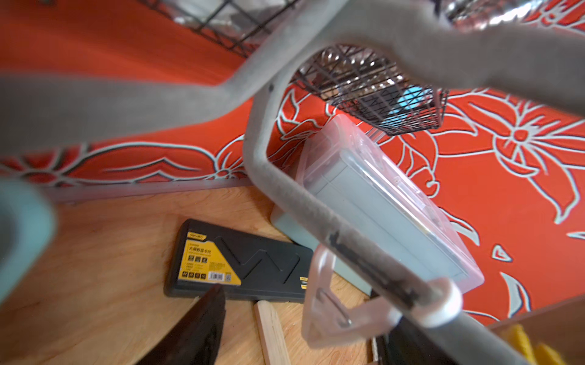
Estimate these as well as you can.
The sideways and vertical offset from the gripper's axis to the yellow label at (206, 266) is 11.4 cm to the left and 12.6 cm down.
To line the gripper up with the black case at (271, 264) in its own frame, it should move 3.9 cm to the left and 17.6 cm down.
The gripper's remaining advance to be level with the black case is 17.0 cm.
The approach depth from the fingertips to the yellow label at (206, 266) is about 12.2 cm.
